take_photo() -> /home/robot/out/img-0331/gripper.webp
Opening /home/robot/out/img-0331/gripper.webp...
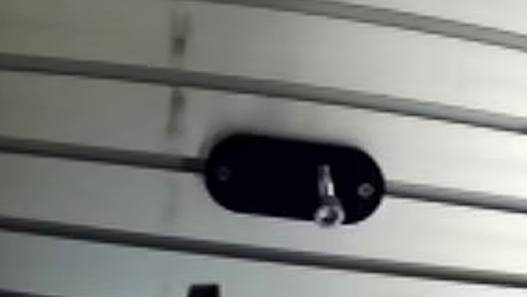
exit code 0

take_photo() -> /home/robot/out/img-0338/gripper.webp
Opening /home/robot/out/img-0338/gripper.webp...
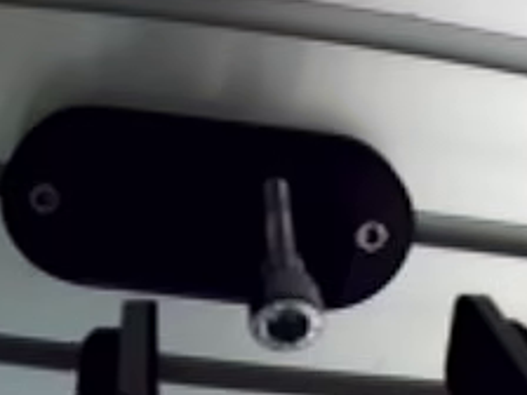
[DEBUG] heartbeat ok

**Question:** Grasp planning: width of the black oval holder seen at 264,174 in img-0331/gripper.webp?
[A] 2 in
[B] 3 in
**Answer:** A

